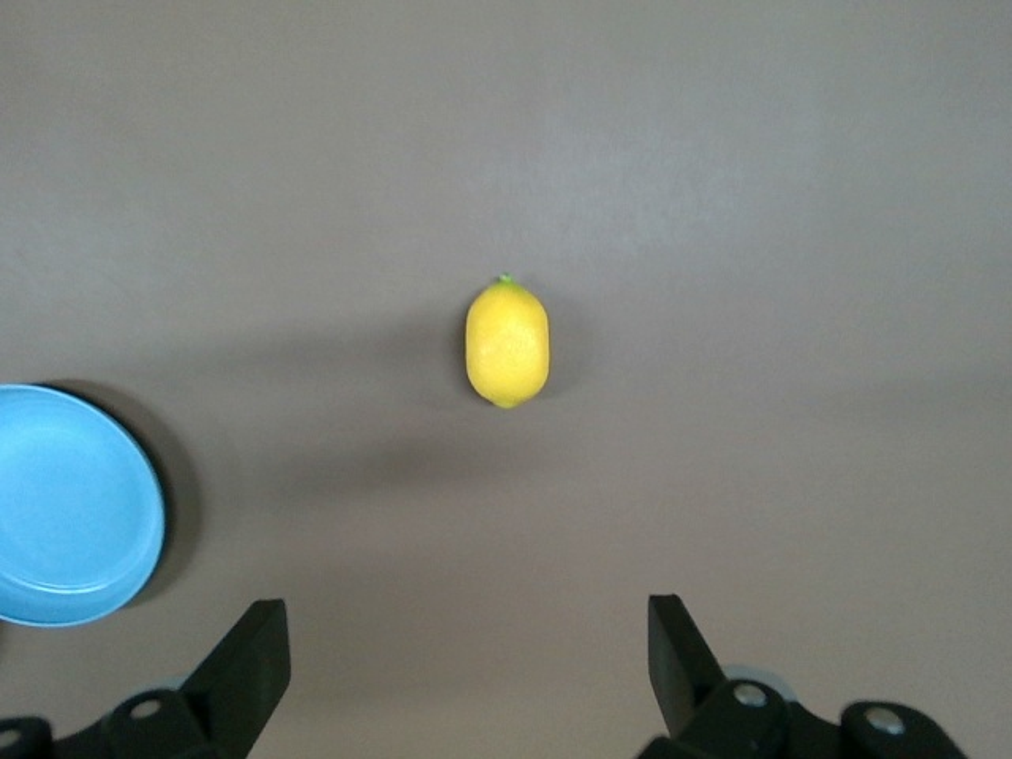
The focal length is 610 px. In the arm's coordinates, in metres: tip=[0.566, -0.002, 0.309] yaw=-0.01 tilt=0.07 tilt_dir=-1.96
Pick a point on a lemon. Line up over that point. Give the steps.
Lemon: pixel (508, 320)
Where the gripper would land: (500, 399)
Gap right in the image ≈ 0.006 m
Gap up in the image ≈ 0.055 m
Image right, in the arm's axes = (cos(yaw), sin(yaw)) = (cos(-0.01), sin(-0.01)) = (1.000, -0.010)
Image up, in the arm's axes = (-sin(yaw), cos(yaw)) = (0.010, 1.000)
Move = gap right × image right + gap up × image up = 0.006 × (1.000, -0.010) + 0.055 × (0.010, 1.000) = (0.007, 0.055) m
Target = tip + move = (0.566, -0.002) + (0.007, 0.055) = (0.573, 0.053) m
Length of the move = √(0.007² + 0.055²) = 0.055 m
Lined up to begin with (within 0.02 m)? 0.055 ≥ 0.02, so no
